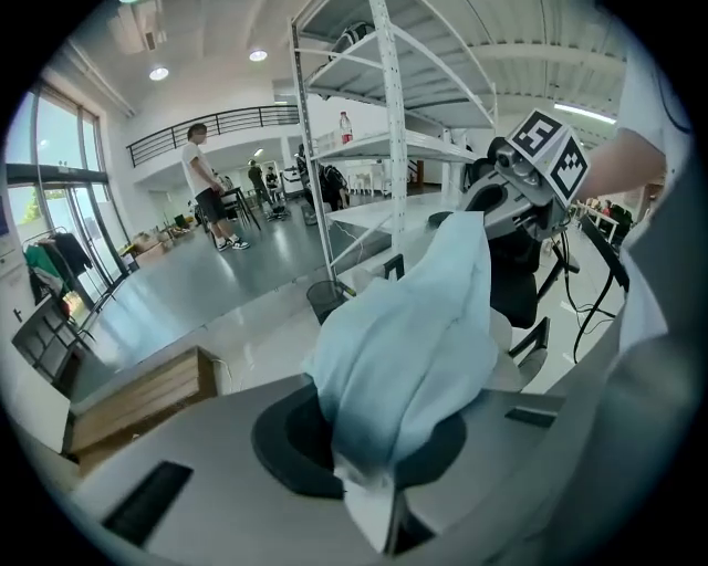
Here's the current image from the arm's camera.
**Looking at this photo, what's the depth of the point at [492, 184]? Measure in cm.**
16.3 cm

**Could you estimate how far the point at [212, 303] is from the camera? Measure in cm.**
97.9 cm

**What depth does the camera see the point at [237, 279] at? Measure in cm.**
120.7 cm

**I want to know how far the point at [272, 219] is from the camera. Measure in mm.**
2775 mm

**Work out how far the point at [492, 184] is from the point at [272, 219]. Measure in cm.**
321.8 cm

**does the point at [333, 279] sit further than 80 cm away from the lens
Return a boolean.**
true

